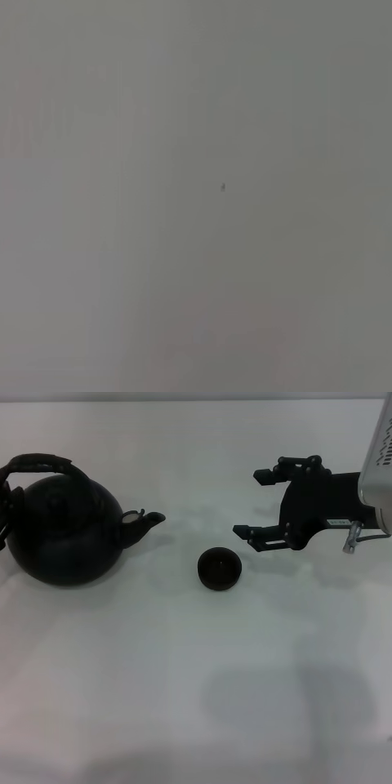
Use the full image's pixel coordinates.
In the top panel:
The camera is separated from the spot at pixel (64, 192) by forty centimetres.
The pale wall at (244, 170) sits forty-four centimetres from the camera.
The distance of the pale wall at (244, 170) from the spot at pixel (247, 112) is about three centimetres.
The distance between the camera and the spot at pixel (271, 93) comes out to forty-three centimetres.
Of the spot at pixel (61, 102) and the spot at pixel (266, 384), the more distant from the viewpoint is the spot at pixel (266, 384).
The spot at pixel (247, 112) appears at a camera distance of forty-three centimetres.
